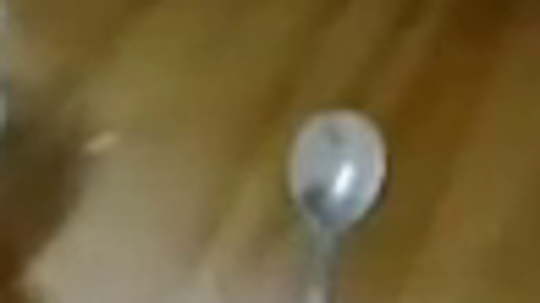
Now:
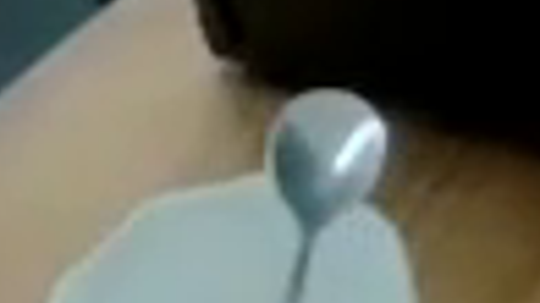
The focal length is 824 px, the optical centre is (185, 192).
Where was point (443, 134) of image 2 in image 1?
out of view
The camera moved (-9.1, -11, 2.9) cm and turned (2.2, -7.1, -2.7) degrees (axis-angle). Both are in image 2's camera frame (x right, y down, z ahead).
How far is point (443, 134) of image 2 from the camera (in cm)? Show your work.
Match in image 1: out of view, so can't triangulate
Estimated depth: about 36.9 cm
